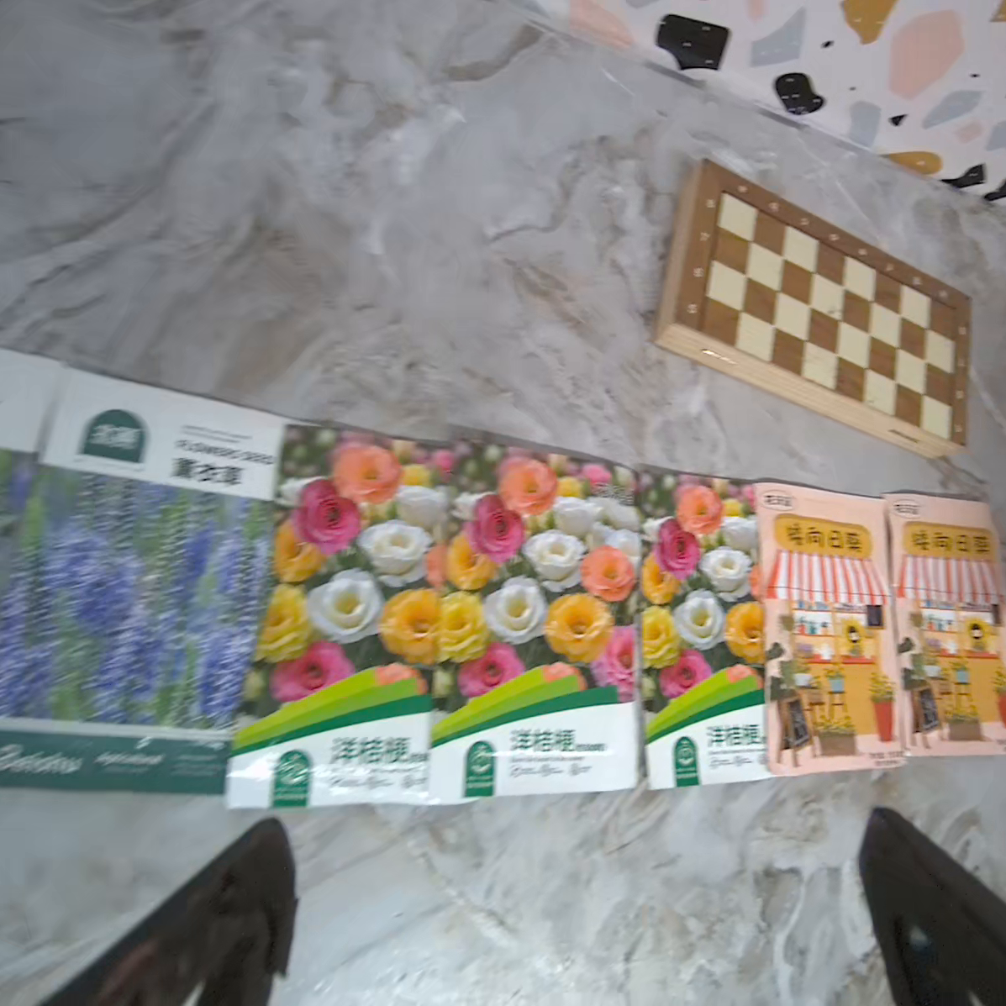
Q1. Would rotating the camera to the right push the chessboard near column 788, row 303 further from the centre of view?
A1. no

Q2. Before grasping, the arm should get the chessboard near column 788, row 303 into the image centre. Should the camera yaw left or right?
A2. right

